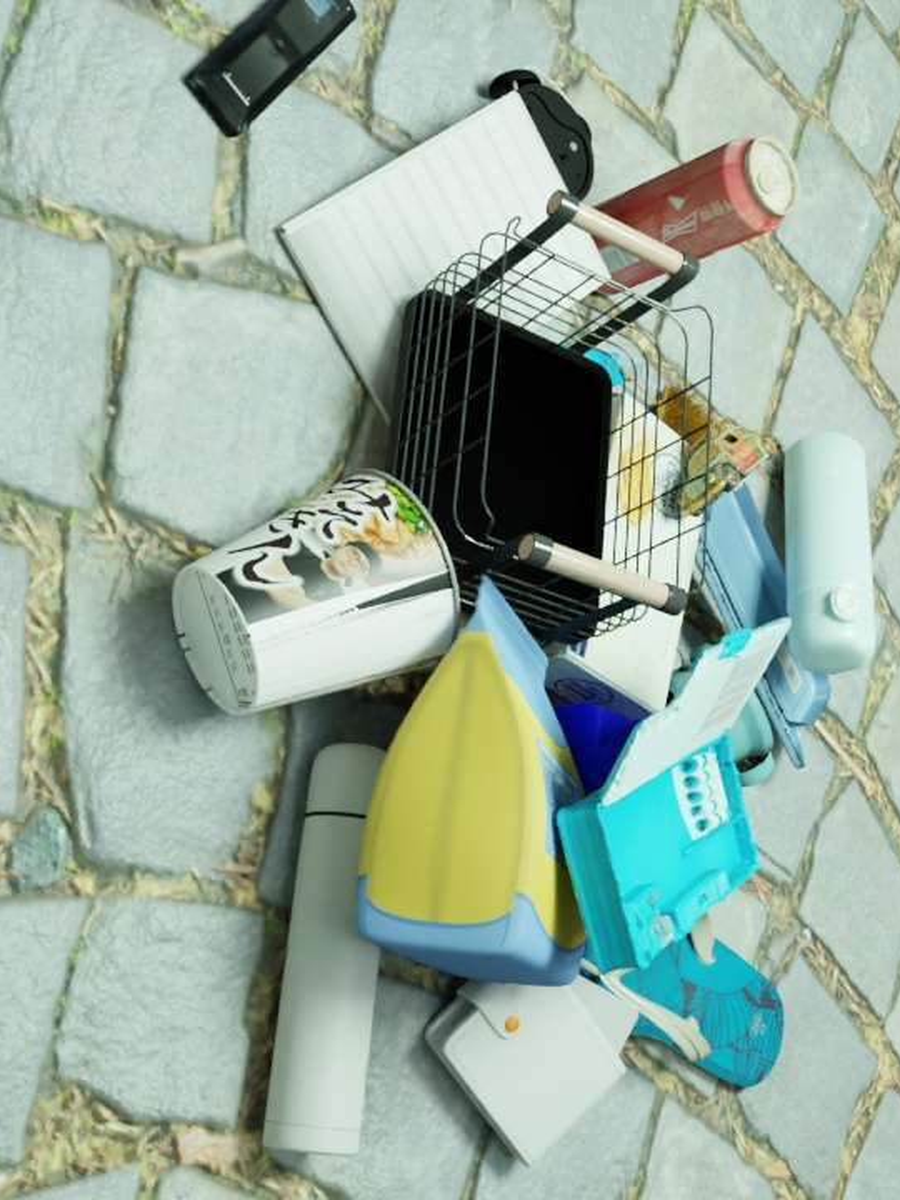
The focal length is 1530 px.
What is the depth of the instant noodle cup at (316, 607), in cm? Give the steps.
Edges: (187, 663), (445, 546)
True size parallel to the image plane ≈ 15.8 cm
Size in the image = √((445 - 187)² + (663 - 546)²) = 283 px
Distance = focal length · true size / size in the image = 1530 · 15.8 / 283 = 85.4 cm
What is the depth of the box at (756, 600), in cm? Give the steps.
Edges: (706, 511), (803, 757)
True size parallel to the image plane ≈ 20.3 cm
Size in the image = √((803 - 706)² + (757 - 511)²) = 264 px
Distance = focal length · true size / size in the image = 1530 · 20.3 / 264 = 117.6 cm
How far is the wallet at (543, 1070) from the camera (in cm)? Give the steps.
Edges: (487, 1120), (613, 994)
True size parallel to the image plane ≈ 11.0 cm
Size in the image = √((613 - 487)² + (1120 - 994)²) = 178 px
Distance = focal length · true size / size in the image = 1530 · 11.0 / 178 = 94.6 cm
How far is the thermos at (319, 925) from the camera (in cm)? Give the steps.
Edges: (360, 743), (308, 1154)
True size parallel to the image plane ≈ 23.4 cm
Size in the image = √((360 - 308)² + (1154 - 743)²) = 414 px
Distance = focal length · true size / size in the image = 1530 · 23.4 / 414 = 86.5 cm
